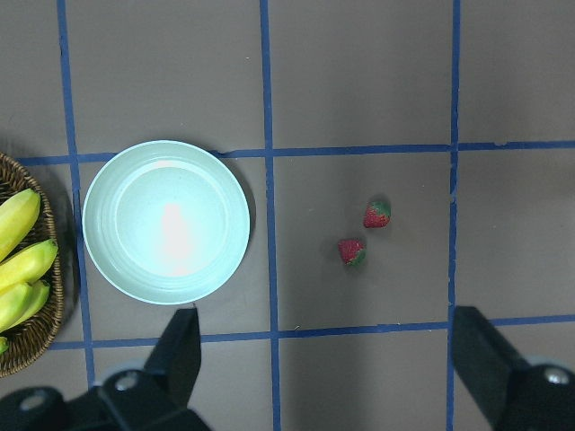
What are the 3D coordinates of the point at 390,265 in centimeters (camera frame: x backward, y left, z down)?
(-55.0, -12.5, 6.7)

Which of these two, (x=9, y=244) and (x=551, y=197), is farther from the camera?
(x=551, y=197)

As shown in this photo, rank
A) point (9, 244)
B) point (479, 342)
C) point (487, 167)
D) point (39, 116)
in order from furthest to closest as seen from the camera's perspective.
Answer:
point (487, 167)
point (39, 116)
point (9, 244)
point (479, 342)

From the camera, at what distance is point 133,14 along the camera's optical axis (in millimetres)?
496

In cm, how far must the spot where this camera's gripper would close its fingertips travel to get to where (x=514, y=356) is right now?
6.8

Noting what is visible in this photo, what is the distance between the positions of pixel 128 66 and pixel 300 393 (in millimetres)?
468

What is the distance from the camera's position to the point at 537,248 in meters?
0.562

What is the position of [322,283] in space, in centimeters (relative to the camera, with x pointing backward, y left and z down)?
(-54.7, -3.6, 9.0)

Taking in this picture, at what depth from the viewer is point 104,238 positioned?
505mm

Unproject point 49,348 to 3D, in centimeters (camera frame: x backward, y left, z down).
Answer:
(-53.2, 31.1, 17.2)

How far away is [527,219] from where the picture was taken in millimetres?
556

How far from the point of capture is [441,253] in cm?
55.3

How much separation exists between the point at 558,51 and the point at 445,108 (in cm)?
16.4

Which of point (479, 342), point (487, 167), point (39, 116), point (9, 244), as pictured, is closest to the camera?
point (479, 342)

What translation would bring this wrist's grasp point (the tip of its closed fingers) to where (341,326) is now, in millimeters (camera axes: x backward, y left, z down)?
(-396, -51, 110)

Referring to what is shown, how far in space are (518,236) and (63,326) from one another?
0.602 metres

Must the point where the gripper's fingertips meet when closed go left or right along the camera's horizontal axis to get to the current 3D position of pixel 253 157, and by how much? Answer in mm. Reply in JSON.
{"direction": "left", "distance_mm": 62}

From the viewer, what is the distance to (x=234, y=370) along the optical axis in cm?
55.2

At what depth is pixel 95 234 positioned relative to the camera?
49.9 centimetres

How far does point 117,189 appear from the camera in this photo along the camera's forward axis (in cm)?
50.3

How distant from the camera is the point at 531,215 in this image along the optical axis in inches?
21.89

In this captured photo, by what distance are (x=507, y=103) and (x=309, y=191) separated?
0.911 feet

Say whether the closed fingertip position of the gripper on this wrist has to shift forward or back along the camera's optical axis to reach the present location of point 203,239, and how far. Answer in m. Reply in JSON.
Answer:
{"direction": "forward", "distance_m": 0.363}

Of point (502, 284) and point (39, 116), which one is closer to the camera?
point (39, 116)

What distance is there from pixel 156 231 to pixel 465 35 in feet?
1.493

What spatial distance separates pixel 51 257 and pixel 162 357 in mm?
419

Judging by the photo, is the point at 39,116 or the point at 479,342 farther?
the point at 39,116
